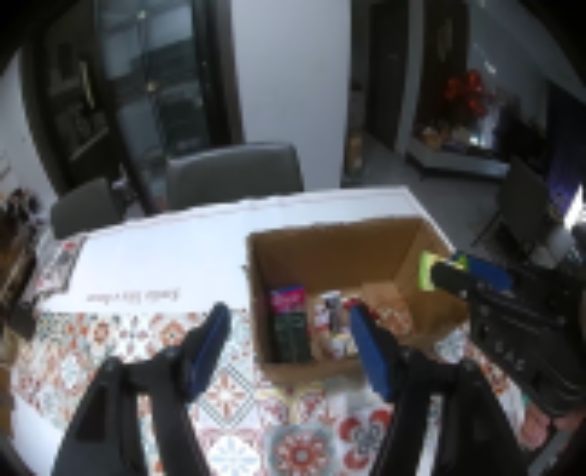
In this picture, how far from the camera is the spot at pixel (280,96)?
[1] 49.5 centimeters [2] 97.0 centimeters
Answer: [2]
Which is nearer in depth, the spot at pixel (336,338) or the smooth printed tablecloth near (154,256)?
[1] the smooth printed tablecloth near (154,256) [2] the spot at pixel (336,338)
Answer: [2]
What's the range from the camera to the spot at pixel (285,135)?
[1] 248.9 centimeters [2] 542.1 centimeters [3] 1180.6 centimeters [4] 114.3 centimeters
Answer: [4]
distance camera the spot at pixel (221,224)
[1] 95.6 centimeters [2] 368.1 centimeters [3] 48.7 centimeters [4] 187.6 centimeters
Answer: [3]
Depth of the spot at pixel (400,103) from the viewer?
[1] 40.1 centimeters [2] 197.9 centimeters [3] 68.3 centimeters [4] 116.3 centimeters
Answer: [2]
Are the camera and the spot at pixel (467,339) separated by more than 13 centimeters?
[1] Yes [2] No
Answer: [1]
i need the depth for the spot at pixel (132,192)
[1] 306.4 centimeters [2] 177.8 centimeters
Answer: [2]
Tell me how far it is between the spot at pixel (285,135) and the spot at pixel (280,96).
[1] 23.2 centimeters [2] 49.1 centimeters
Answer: [1]
